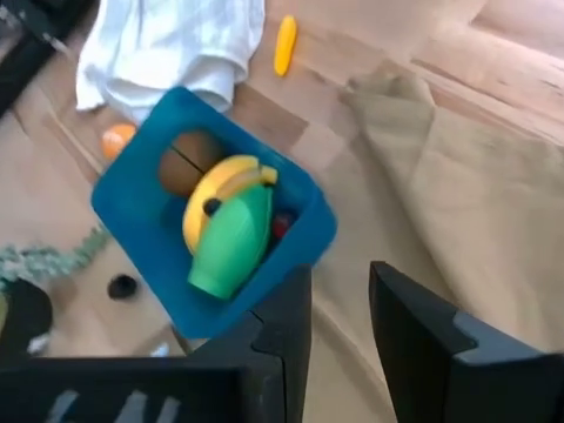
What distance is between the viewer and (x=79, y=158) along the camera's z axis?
1.548ft

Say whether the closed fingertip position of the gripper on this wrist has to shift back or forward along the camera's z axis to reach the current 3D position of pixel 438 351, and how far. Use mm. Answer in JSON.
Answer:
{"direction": "back", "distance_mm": 48}

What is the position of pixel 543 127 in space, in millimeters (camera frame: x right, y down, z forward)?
(178, -57, 246)

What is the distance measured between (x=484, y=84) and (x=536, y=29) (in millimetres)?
55

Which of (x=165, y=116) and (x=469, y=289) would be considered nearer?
(x=469, y=289)

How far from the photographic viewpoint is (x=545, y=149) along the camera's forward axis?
23.9 cm

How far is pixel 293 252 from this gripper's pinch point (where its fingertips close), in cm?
14.1

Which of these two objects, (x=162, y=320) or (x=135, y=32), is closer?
(x=162, y=320)

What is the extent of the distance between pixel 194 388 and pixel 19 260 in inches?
17.32

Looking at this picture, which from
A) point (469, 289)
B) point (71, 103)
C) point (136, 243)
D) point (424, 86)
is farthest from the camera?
point (71, 103)

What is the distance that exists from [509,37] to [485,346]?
0.301 m

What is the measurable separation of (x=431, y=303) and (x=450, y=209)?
0.188 m

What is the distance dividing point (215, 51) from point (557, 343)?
0.350 m

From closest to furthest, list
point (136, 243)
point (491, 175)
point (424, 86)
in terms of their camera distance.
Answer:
1. point (491, 175)
2. point (424, 86)
3. point (136, 243)

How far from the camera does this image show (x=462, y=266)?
230mm

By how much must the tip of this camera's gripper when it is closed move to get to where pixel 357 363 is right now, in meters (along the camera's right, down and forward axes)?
(0.033, 0.084, 0.146)

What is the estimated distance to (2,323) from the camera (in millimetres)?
350

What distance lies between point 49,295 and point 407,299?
440 mm

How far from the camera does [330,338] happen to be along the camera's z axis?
0.267 meters

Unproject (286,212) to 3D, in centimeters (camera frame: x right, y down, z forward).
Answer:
(0.4, 0.1, 30.5)

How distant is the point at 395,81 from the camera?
0.294 meters

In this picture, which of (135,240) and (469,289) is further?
(135,240)

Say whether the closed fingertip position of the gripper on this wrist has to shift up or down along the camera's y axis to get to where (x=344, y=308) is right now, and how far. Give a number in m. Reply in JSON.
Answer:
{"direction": "down", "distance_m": 0.050}

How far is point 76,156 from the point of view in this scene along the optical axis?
474 millimetres

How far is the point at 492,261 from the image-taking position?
0.756 feet

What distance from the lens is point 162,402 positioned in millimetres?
37

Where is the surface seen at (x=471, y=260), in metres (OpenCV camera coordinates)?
(0.120, 0.031, 0.231)
